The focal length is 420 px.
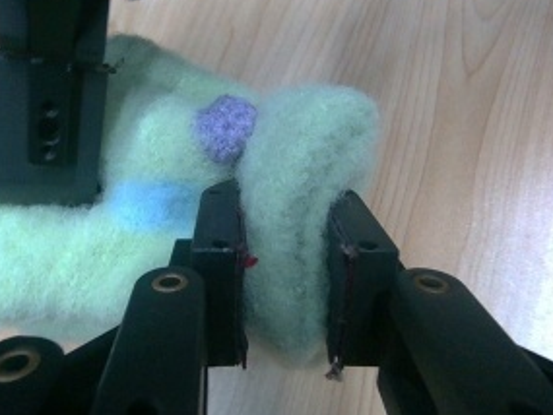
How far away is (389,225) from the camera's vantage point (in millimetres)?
182

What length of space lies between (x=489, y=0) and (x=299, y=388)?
0.20 m

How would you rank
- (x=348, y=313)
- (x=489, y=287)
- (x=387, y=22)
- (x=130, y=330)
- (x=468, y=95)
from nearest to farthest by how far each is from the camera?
(x=130, y=330) → (x=348, y=313) → (x=489, y=287) → (x=468, y=95) → (x=387, y=22)

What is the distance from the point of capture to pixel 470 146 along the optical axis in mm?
186

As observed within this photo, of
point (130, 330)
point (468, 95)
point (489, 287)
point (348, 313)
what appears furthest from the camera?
point (468, 95)

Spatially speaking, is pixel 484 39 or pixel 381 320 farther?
pixel 484 39

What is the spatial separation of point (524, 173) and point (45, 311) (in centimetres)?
17.7

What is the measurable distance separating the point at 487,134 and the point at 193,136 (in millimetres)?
140

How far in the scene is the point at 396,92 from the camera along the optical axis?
0.20 metres

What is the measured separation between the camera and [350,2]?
229mm

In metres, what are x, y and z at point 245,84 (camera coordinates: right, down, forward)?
(-0.017, -0.067, 0.228)

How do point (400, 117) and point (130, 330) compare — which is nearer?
point (130, 330)

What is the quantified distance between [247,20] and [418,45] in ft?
0.32

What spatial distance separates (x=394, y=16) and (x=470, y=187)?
0.10 m

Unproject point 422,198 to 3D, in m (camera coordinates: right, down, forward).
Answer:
(0.060, -0.004, 0.183)

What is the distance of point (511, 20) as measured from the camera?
0.661 feet

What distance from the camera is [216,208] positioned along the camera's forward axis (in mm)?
83

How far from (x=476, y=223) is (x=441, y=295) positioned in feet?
0.39

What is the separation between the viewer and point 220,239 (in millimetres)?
72

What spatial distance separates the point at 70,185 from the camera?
0.289 ft

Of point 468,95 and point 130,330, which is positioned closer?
point 130,330

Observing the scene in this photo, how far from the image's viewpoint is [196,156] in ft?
0.31

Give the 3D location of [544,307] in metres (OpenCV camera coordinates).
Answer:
(0.095, 0.036, 0.159)
